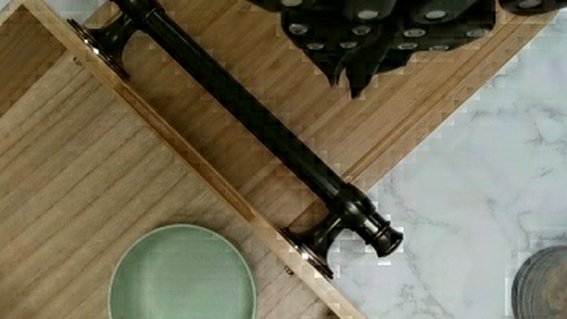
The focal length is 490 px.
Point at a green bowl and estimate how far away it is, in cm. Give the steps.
Location: (181, 295)
Opposite edges: (110, 295), (254, 295)
Size in pixels = 254 - 110 = 144 px
Physical size ≈ 11.2 cm
Distance from the camera = focal length × physical size / size in pixels = 490 × 11.2 / 144 = 38.1 cm
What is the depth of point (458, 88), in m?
0.432
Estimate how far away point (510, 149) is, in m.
0.440
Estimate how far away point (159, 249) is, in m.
0.410
